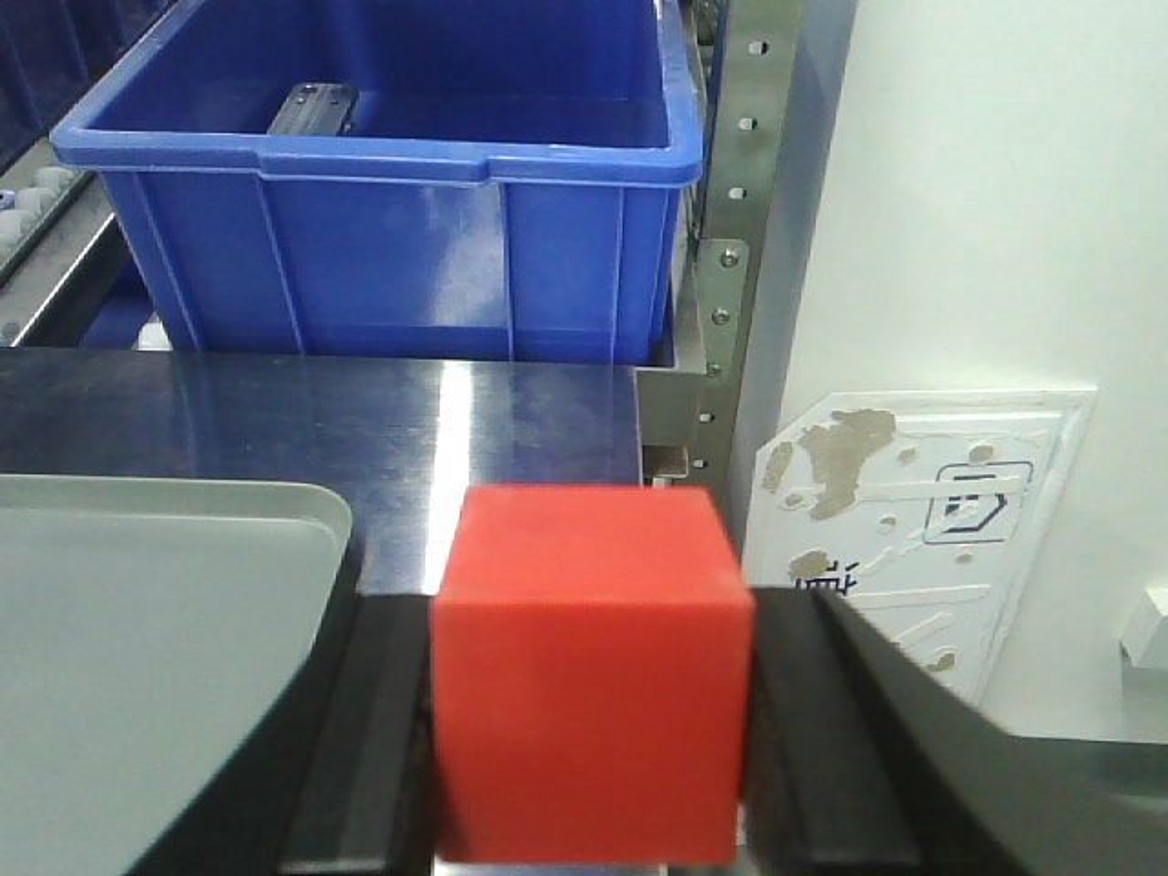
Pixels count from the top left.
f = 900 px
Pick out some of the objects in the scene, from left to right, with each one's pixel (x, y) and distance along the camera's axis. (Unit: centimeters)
1. blue plastic bin: [42, 66], 80.6 cm
2. gray metal part: [52, 294], 61.3 cm
3. gray tray: [148, 626], 37.7 cm
4. gray metal part: [309, 108], 77.7 cm
5. gray metal part: [398, 440], 49.3 cm
6. blue plastic bin: [510, 177], 48.1 cm
7. gray metal part: [668, 396], 58.3 cm
8. gray metal part: [756, 55], 59.5 cm

